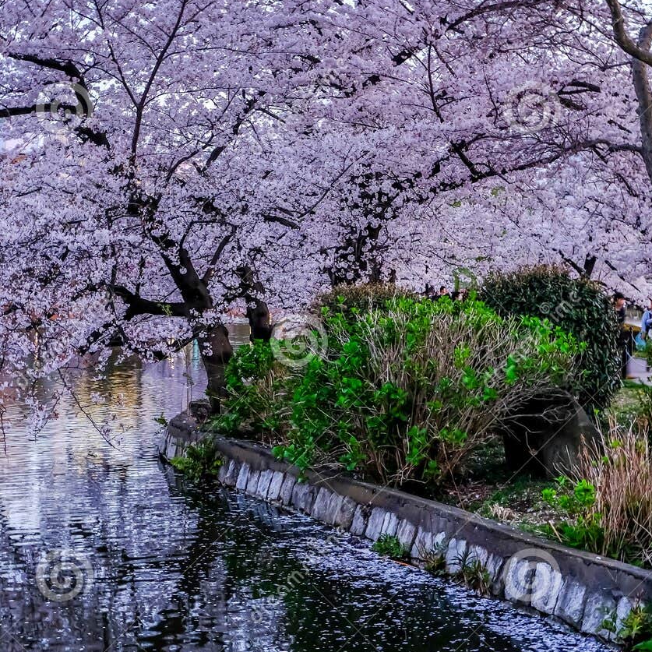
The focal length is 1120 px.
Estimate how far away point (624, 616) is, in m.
6.273
